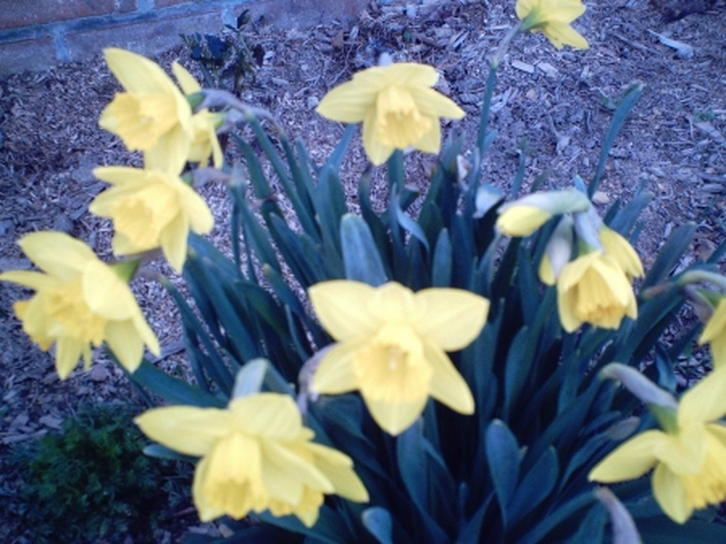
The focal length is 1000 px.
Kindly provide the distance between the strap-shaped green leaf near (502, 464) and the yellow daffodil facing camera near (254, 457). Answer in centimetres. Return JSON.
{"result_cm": 12.9}
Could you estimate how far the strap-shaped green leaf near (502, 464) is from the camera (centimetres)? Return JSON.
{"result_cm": 46.1}
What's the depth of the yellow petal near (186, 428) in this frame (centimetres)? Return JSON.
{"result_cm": 39.4}
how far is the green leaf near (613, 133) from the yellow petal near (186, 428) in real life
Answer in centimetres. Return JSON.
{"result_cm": 28.6}
